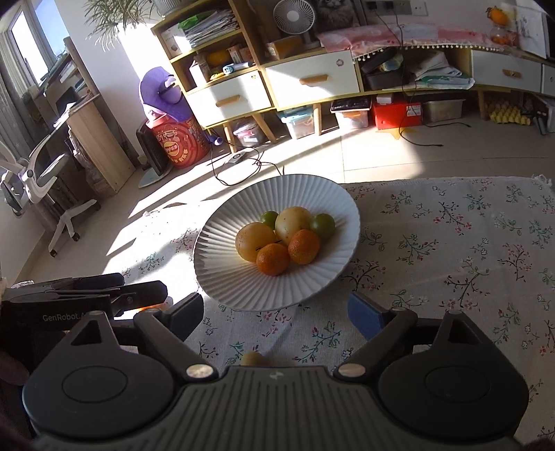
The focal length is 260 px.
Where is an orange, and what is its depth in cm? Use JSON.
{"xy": [303, 248], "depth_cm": 25.9}
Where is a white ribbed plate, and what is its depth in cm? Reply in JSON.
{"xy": [232, 281], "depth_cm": 28.3}
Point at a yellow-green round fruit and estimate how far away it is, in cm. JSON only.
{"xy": [291, 220], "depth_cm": 29.1}
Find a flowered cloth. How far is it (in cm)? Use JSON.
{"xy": [471, 245], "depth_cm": 23.2}
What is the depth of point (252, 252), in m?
0.291
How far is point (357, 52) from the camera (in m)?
0.759
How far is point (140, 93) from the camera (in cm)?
95.6
